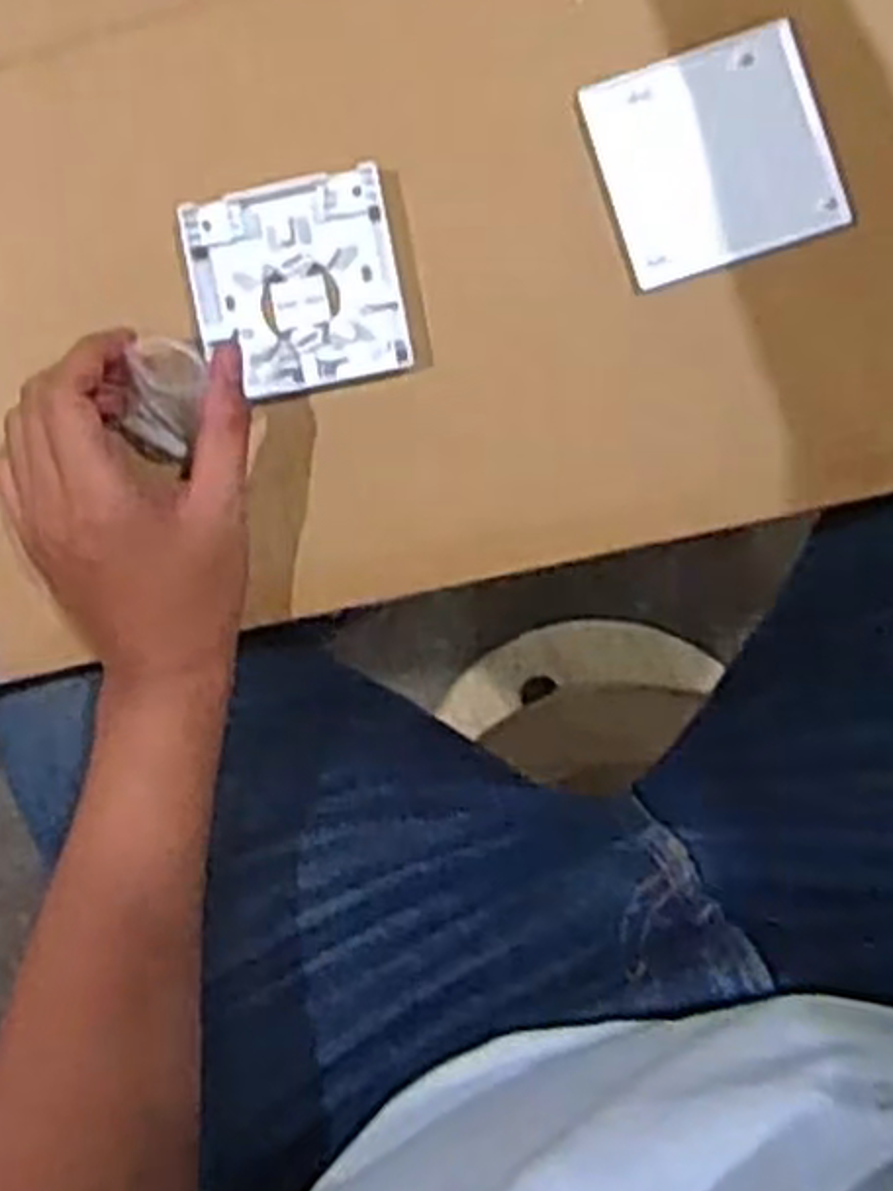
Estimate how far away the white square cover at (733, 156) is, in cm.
53.3
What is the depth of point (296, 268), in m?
0.55
